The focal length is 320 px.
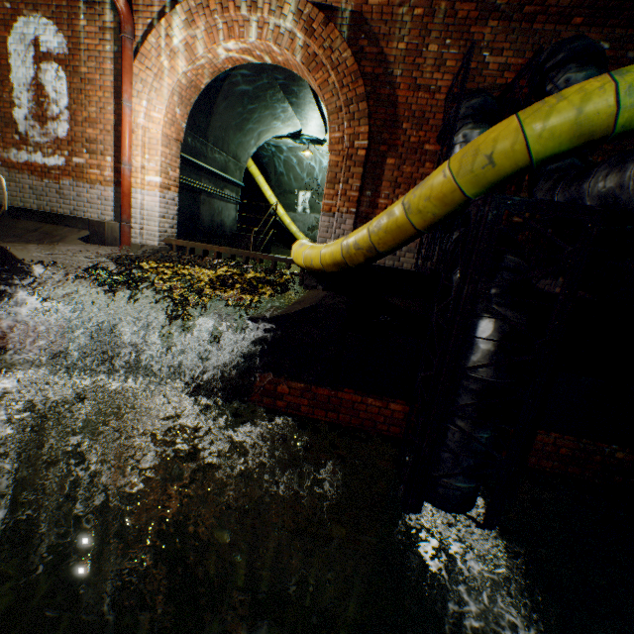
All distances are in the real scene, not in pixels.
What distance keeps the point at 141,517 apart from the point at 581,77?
337 inches

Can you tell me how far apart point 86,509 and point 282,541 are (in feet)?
10.5

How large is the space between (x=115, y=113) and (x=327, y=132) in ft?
23.4

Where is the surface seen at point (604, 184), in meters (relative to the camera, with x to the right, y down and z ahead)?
(2.39, -1.10, 2.63)

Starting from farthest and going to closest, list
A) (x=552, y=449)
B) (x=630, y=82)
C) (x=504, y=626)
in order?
(x=504, y=626), (x=552, y=449), (x=630, y=82)

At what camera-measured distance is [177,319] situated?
455cm

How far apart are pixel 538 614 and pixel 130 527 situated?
6.04 m

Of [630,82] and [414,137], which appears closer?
[630,82]

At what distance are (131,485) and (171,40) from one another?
7373mm

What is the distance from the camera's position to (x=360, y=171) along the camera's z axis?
17.4 ft

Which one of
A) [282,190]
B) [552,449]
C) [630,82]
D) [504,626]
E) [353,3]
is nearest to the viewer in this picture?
[630,82]

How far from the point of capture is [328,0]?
15.8ft

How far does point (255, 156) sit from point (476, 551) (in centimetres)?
1594

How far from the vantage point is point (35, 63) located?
5938 mm

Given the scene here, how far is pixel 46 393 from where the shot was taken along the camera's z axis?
15.3 ft

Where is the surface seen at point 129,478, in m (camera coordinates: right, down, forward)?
(-2.96, 2.55, 5.00)

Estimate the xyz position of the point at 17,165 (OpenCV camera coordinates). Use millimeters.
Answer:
(-6082, -3066, 6434)

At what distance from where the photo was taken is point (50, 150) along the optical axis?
6246 mm

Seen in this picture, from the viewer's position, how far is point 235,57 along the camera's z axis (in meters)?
5.80

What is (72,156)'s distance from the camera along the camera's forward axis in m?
6.20

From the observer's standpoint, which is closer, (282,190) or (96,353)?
(96,353)

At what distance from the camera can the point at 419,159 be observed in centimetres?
522

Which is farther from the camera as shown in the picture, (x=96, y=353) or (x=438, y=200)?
(x=96, y=353)
